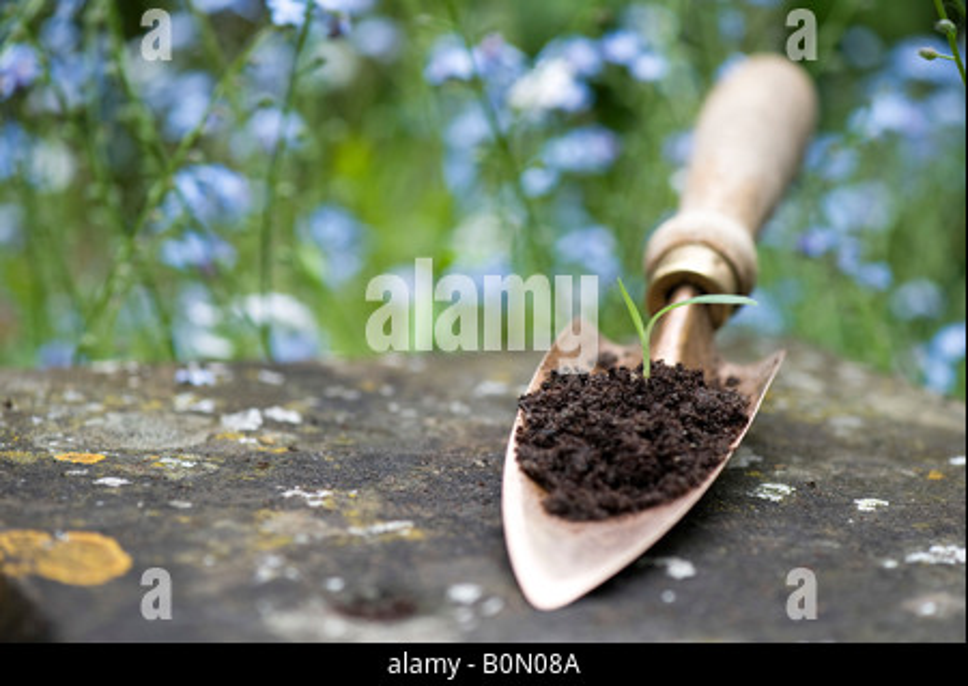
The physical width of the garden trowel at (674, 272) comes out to 2.6 inches.
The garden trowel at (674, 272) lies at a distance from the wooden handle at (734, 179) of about 2.3 inches.
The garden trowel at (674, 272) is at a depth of 19.9 inches.
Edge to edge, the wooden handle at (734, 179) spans 1.3 inches.
